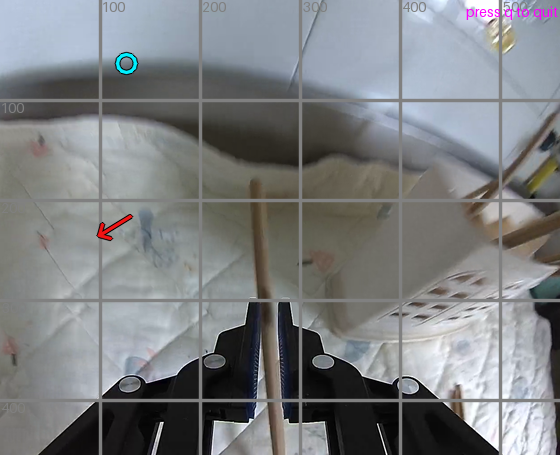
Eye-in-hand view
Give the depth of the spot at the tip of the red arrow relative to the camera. around 19.1 centimeters
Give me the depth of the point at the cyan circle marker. around 16.5 centimeters
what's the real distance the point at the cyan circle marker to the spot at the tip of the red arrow around 14.3 centimeters
